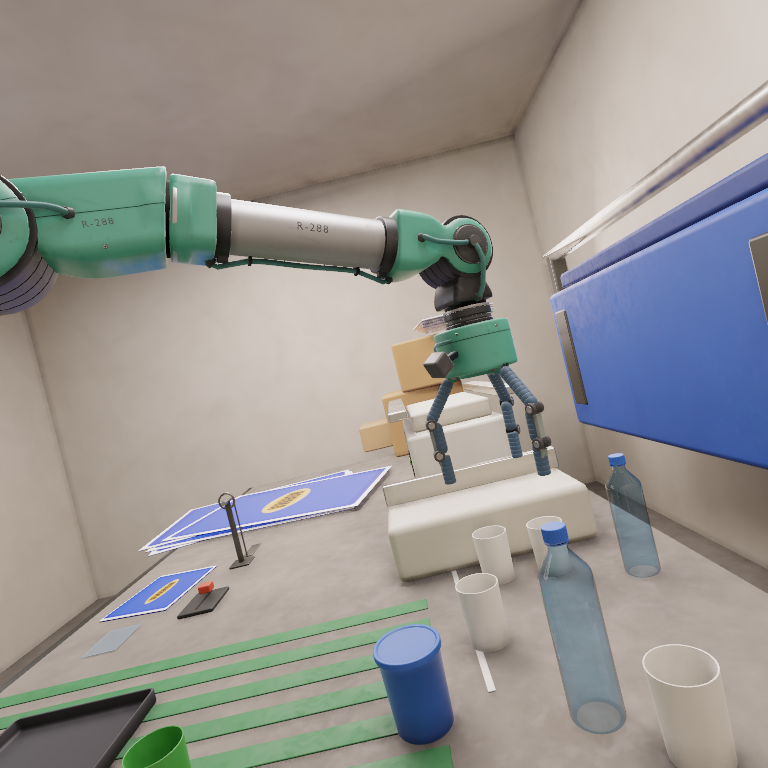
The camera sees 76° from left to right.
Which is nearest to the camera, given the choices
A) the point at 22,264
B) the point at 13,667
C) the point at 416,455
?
the point at 22,264

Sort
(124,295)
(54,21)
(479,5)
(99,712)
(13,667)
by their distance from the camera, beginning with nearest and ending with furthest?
(99,712) → (54,21) → (479,5) → (13,667) → (124,295)

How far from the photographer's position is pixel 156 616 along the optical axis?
136.3 cm

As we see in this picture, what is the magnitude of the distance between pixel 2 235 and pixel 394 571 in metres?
1.117

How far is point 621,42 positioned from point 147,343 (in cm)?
387.7

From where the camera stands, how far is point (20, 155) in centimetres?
277.5

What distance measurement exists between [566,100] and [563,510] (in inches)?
114.40

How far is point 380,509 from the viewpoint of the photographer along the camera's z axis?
1.906 meters

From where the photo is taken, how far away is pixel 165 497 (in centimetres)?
417.4

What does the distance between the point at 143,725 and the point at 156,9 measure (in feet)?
8.278

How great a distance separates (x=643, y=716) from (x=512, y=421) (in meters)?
0.408

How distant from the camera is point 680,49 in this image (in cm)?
200.9

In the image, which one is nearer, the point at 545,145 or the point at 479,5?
the point at 479,5

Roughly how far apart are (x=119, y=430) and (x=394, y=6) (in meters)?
3.693

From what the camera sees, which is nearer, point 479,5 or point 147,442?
point 479,5

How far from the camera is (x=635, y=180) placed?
2.538 m

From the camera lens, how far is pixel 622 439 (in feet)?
11.256

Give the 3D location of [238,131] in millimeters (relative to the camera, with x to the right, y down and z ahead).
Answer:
(-916, -1590, 3061)

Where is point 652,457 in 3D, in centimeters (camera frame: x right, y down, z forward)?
(169.4, 46.4, 306.6)

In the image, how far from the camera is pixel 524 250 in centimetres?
409.1

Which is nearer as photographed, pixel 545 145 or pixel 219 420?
pixel 545 145

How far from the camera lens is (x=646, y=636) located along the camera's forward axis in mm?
777

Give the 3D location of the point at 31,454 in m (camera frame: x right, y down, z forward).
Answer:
(-2.797, 0.559, 3.856)
